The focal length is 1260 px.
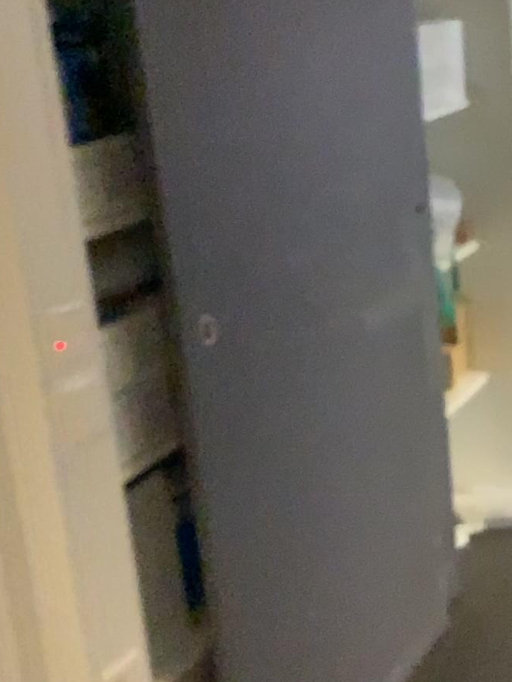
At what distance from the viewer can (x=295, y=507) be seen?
243 cm

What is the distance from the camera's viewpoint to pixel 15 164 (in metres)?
1.49

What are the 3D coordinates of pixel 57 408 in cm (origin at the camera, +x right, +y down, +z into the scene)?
(-25, 8, 158)

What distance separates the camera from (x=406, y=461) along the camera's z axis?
295 centimetres

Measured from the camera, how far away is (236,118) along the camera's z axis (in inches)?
86.7

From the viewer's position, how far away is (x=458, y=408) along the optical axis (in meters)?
3.45

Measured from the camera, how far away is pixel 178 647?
241 cm

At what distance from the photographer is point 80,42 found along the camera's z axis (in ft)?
6.59

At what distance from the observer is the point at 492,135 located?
11.1 ft

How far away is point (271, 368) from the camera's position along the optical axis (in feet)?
7.68

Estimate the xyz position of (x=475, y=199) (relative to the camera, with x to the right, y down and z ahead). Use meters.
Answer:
(0.60, -0.39, 3.39)

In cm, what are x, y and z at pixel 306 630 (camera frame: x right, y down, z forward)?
(10, 57, 247)
